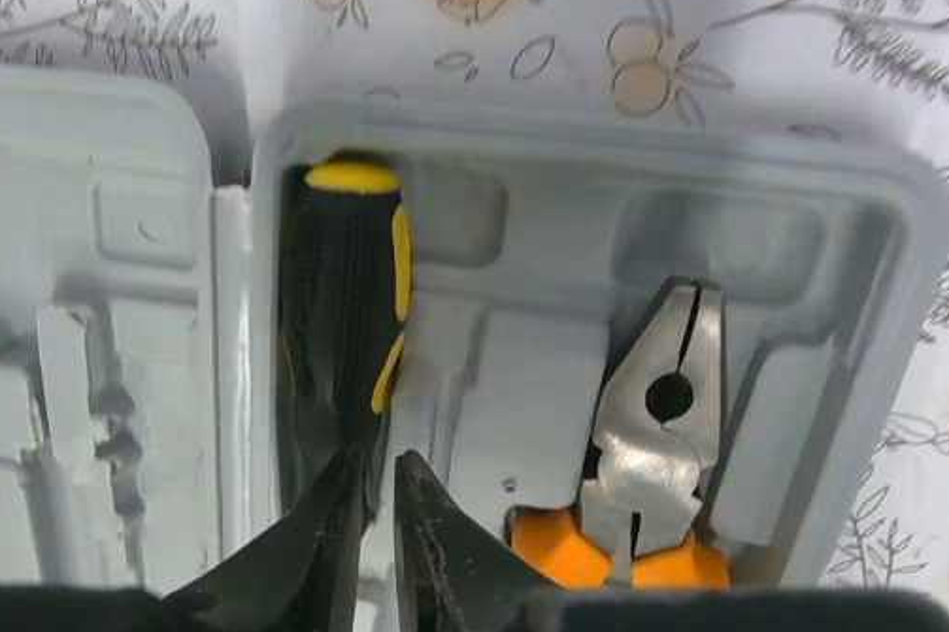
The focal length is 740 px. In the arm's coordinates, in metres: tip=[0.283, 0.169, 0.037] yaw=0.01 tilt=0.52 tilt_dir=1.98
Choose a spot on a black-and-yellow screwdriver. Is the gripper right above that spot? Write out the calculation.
Black-and-yellow screwdriver: pixel (346, 238)
Going straight down, the gripper lands at: (390, 438)
Error right in the image ~ -0.006 m
Error up in the image ~ 0.045 m
Image right, in the arm's axes = (cos(yaw), sin(yaw)) = (cos(0.01), sin(0.01)) = (1.000, 0.010)
Image up, in the arm's axes = (-sin(yaw), cos(yaw)) = (-0.010, 1.000)
Move = error right * image right + error up * image up = -0.006 * (1.000, 0.010) + 0.045 * (-0.010, 1.000) = (-0.006, 0.045) m
Goal = tip + move = (0.283, 0.169) + (-0.006, 0.045) = (0.277, 0.214) m
Length of the move = sqrt((-0.006)**2 + 0.045**2) = 0.045 m
Lined up (within 0.02 m)? 0.045 >= 0.02, so no
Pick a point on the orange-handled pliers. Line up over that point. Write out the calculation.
Orange-handled pliers: pixel (627, 531)
Going straight down, the gripper lands at: (390, 438)
Error right in the image ~ 0.052 m
Error up in the image ~ -0.017 m
Image right, in the arm's axes = (cos(yaw), sin(yaw)) = (cos(0.01), sin(0.01)) = (1.000, 0.010)
Image up, in the arm's axes = (-sin(yaw), cos(yaw)) = (-0.010, 1.000)
Move = error right * image right + error up * image up = 0.052 * (1.000, 0.010) + (-0.017) * (-0.010, 1.000) = (0.052, -0.016) m
Goal = tip + move = (0.283, 0.169) + (0.052, -0.016) = (0.335, 0.153) m
Length of the move = sqrt(0.052**2 + (-0.016)**2) = 0.054 m
Lined up before the move (within 0.02 m)? 0.054 >= 0.02, so no
